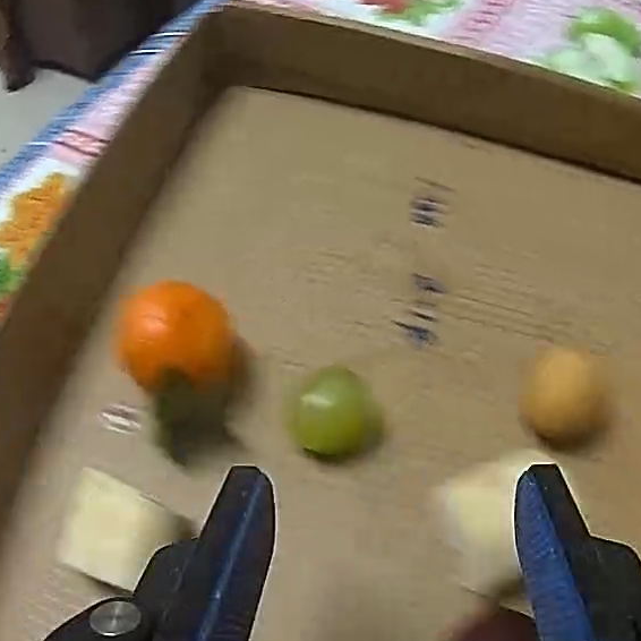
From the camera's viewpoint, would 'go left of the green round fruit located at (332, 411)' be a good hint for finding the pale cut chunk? yes
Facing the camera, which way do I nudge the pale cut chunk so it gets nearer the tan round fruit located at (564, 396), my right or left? left
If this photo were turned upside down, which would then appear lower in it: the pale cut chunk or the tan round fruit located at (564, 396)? the tan round fruit
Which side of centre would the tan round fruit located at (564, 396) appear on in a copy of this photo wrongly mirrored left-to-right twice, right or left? right
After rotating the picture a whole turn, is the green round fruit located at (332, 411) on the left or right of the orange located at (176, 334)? right
